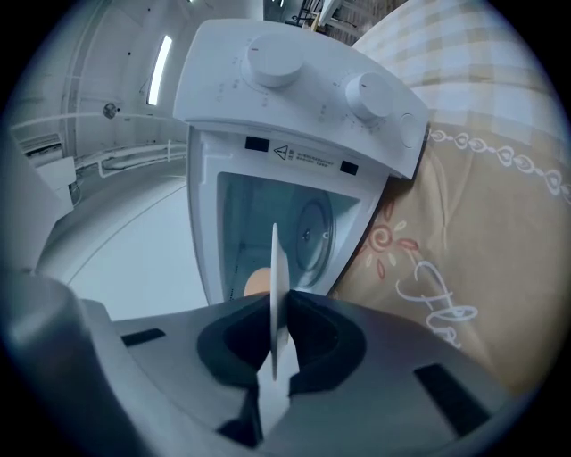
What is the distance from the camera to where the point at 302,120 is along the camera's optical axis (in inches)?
3.38

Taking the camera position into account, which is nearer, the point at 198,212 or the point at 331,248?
the point at 198,212

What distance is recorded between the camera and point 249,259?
416 millimetres

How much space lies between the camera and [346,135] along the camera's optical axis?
0.094 m

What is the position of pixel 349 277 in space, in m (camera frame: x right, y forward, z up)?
(0.115, 0.221, -0.091)

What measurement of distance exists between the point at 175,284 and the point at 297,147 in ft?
2.725

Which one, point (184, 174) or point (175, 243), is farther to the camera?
point (184, 174)

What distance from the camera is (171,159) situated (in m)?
1.910

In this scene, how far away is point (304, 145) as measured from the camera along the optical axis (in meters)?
0.118

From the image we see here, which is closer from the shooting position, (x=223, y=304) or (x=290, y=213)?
(x=223, y=304)

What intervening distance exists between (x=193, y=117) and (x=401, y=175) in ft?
0.710

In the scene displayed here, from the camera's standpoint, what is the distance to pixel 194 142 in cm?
10.4

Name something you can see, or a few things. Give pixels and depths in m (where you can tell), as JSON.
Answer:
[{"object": "egg", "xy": [255, 282], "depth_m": 0.124}, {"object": "tan mat", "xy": [464, 269]}, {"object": "plate", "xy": [274, 269]}, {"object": "glass turntable", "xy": [313, 235]}]

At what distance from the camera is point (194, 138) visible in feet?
0.336

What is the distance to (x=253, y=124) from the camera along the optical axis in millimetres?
93

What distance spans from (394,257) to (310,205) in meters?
0.222

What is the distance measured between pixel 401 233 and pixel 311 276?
18.5 cm

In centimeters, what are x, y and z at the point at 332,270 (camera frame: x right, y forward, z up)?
(8.1, 21.9, -7.5)
